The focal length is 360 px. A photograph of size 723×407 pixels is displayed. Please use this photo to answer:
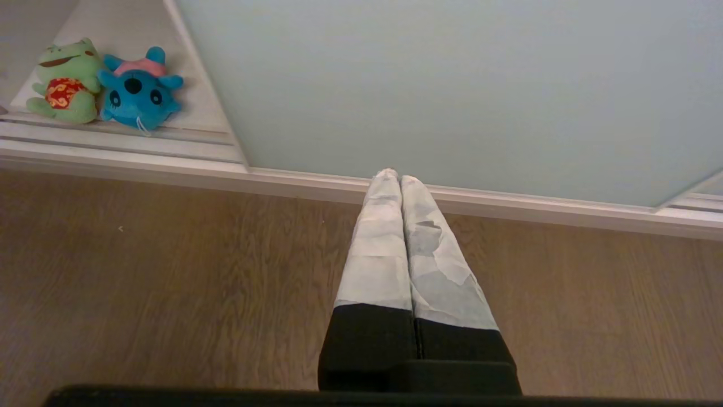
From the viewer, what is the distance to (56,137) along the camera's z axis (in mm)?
749

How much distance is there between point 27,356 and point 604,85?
3.339 feet

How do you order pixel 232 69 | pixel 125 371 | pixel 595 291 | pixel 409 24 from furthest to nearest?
pixel 595 291 > pixel 125 371 > pixel 232 69 > pixel 409 24

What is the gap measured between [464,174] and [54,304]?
0.812 metres

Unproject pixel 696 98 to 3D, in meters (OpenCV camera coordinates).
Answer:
(0.458, -0.146, 0.495)

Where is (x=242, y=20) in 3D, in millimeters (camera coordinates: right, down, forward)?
(-140, -213, 419)

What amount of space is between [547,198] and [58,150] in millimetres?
1018

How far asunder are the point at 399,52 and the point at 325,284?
17.99 inches

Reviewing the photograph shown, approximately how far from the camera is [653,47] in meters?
0.420

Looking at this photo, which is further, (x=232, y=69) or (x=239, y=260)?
(x=239, y=260)

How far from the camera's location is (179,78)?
0.768 meters

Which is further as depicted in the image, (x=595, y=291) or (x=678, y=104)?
(x=595, y=291)

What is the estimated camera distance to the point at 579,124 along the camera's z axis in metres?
0.541

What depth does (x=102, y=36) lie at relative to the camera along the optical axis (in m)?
0.853

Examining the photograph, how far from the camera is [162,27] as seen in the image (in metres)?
0.874

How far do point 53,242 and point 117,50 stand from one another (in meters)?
0.451

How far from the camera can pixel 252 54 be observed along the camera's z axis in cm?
46.4

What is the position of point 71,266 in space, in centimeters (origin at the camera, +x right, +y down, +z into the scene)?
(-57.5, 12.2, 70.8)

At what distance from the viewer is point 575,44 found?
418mm

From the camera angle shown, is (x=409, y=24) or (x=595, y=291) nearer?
(x=409, y=24)

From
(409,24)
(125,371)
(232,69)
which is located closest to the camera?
(409,24)

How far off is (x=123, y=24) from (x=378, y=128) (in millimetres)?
743

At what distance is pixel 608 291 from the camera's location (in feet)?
2.622
